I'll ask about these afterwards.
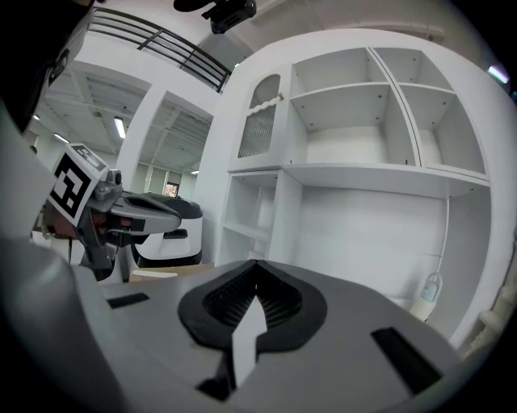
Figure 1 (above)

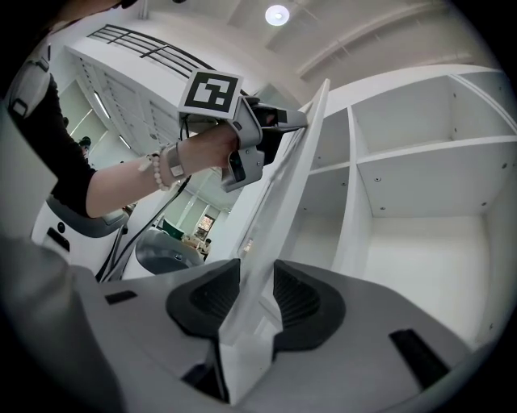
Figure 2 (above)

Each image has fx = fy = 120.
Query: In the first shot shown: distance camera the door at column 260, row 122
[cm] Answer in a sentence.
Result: The door at column 260, row 122 sits about 49.2 cm away.
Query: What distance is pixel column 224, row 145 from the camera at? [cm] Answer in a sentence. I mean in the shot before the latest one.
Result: That's 117.3 cm.
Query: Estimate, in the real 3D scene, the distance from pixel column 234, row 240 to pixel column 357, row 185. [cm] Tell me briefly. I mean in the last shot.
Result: Looks like 99.7 cm.
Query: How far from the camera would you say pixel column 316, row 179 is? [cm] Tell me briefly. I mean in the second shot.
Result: 31.1 cm.
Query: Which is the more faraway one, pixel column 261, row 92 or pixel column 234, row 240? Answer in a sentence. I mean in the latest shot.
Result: The more distant is pixel column 261, row 92.
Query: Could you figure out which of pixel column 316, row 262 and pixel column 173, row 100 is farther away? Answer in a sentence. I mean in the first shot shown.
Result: That's pixel column 173, row 100.
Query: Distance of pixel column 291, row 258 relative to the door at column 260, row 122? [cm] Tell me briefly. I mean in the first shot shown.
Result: Looks like 67.3 cm.
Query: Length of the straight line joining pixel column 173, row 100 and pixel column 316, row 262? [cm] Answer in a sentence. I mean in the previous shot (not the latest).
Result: They're about 233.4 cm apart.
